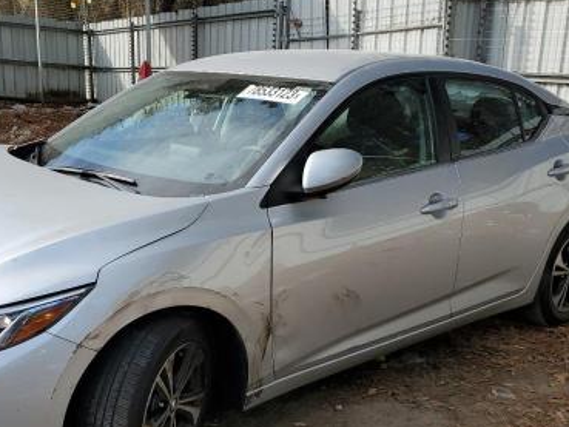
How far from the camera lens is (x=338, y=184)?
3.15 meters

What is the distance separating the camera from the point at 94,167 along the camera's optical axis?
3.39 metres

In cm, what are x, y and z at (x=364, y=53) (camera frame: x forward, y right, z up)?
(418, 42, 84)

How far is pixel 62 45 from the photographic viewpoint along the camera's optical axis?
2248cm

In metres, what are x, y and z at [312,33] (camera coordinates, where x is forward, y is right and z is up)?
(14.02, 0.47, 3.20)

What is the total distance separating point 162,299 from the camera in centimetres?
266

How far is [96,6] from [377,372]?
22745 mm

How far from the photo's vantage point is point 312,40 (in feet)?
46.2

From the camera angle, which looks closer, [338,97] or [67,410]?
[67,410]

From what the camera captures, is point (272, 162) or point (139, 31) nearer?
point (272, 162)

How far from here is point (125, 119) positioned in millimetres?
3810

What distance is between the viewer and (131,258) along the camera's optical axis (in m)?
2.60

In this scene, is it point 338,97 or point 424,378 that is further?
point 424,378

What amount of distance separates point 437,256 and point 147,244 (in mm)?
1673

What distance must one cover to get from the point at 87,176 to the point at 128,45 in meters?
18.1

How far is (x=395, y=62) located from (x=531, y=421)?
1.86 metres

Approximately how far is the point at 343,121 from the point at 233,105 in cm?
52

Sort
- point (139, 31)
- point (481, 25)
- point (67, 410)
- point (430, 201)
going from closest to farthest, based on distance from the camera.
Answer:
point (67, 410) → point (430, 201) → point (481, 25) → point (139, 31)

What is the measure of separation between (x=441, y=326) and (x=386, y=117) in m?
1.12

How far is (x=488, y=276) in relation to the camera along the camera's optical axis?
4.22m

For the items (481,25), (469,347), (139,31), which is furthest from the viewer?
(139,31)

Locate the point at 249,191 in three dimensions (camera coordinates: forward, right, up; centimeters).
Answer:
(306, -14, 9)

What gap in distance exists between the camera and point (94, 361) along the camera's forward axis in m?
2.55
